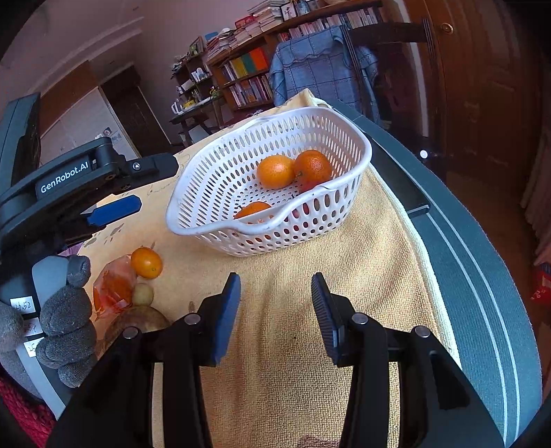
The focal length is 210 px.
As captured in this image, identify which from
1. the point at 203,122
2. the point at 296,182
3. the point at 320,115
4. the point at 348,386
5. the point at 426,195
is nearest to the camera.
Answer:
the point at 348,386

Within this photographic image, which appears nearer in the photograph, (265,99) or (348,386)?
(348,386)

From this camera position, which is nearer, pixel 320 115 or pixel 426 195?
pixel 426 195

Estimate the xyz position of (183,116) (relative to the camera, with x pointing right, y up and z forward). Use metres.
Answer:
(-1.047, 1.234, 2.079)

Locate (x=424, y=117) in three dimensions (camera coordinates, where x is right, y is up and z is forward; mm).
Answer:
(763, 546, 802)

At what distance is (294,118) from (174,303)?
24.1 centimetres

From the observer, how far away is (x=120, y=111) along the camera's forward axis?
3.34 m

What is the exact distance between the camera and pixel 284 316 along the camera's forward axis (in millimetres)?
145

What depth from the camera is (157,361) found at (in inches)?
2.45

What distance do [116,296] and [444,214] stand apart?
338mm

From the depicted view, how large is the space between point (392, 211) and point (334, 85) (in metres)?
1.00

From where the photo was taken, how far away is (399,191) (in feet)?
0.60

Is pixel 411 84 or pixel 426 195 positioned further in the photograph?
pixel 411 84

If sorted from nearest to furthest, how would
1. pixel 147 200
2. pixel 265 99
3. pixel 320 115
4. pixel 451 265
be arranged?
pixel 451 265 < pixel 320 115 < pixel 147 200 < pixel 265 99

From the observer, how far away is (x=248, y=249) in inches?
6.52

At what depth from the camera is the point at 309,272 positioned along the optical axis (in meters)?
0.16

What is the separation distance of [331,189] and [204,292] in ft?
0.47

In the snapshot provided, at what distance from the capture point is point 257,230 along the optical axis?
0.11m

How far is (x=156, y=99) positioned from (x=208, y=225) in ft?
16.57

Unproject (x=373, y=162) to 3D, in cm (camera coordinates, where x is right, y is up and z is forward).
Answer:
(11.4, 7.2, 22.3)

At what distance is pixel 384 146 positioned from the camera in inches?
9.84

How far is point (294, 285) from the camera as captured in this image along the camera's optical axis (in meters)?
0.16

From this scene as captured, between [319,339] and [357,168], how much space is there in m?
0.11
